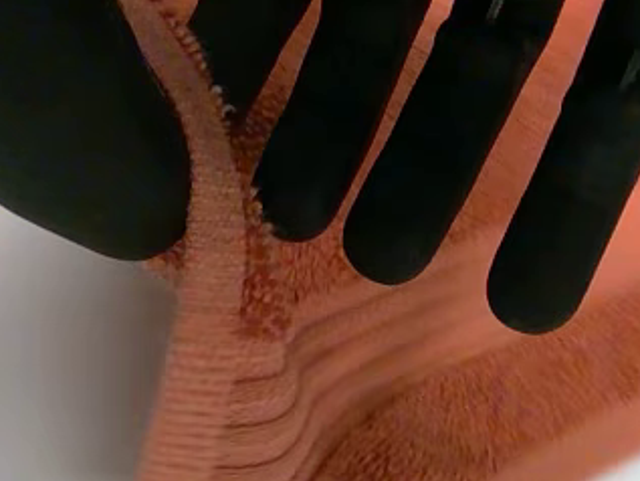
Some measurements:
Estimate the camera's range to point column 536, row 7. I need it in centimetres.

Approx. 12.6 centimetres.

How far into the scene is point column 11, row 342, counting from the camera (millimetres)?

Approx. 167 millimetres.

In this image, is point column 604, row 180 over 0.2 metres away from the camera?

No.

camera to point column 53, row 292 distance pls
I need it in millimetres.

Approx. 173 millimetres.

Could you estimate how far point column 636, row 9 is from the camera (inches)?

Approx. 4.4 inches.

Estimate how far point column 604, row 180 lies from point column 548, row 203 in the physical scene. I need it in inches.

Approx. 0.3 inches.

